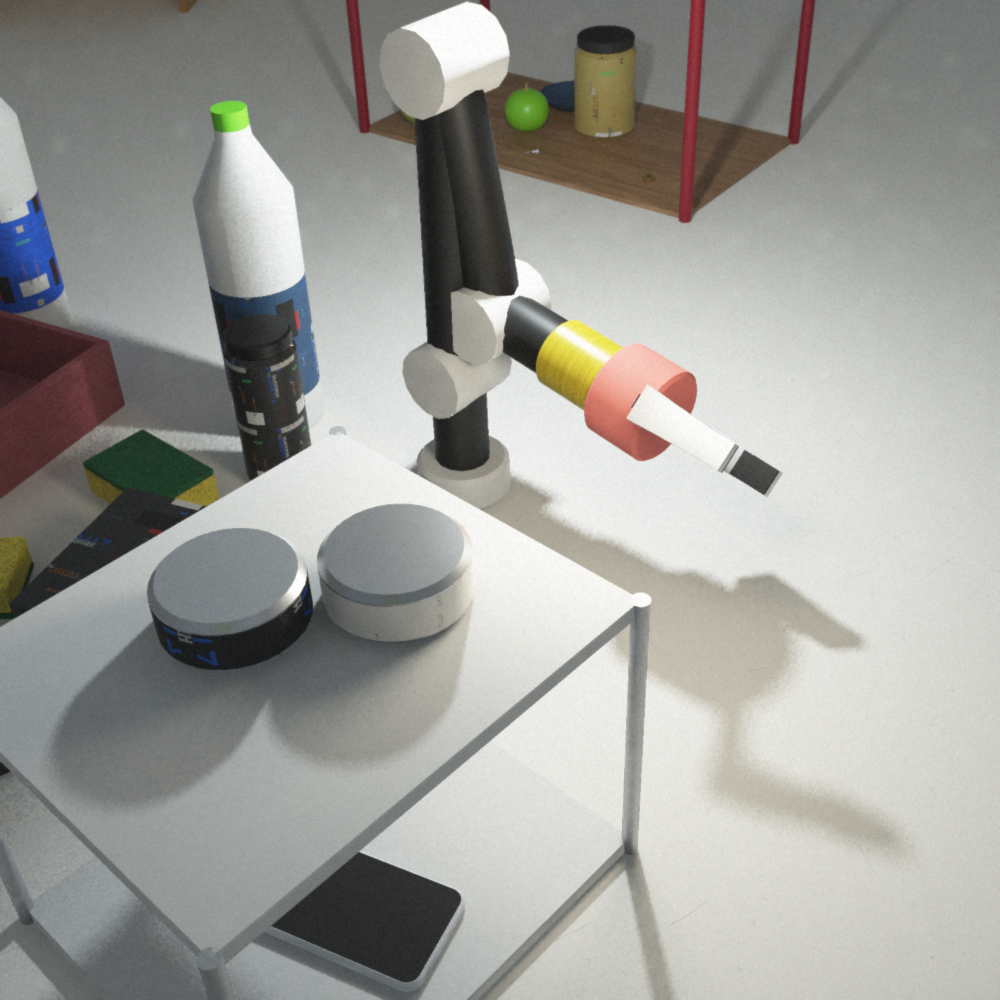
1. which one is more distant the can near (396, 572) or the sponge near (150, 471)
the sponge
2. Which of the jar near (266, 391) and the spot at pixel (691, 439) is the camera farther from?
the jar near (266, 391)
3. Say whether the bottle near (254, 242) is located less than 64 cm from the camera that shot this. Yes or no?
no
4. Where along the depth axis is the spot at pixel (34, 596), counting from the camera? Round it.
97 cm
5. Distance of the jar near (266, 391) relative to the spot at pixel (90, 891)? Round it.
45 cm
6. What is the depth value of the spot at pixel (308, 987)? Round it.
75 cm
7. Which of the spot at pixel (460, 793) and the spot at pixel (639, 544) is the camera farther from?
the spot at pixel (639, 544)
